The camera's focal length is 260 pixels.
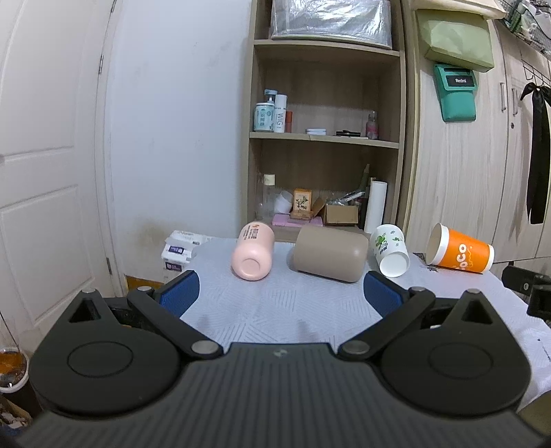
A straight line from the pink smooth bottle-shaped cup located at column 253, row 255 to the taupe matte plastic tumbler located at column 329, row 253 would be 11.1 cm long.
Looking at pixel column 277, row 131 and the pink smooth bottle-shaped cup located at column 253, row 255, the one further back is pixel column 277, row 131.
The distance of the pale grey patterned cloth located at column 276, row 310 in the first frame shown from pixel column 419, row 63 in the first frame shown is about 75.1 cm.
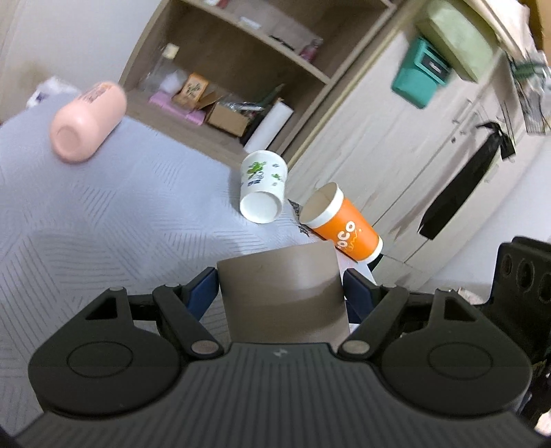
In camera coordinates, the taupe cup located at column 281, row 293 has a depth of 12.0 cm.
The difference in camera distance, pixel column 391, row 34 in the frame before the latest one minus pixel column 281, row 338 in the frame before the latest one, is 35.9 cm.
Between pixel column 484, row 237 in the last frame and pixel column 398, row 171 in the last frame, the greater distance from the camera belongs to pixel column 484, row 237 in the last frame.
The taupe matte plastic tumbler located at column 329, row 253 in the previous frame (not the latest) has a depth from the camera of 37.4 cm.
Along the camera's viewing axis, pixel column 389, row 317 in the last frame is 7.4 cm out.
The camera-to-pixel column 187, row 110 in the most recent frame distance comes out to 67.2 cm.
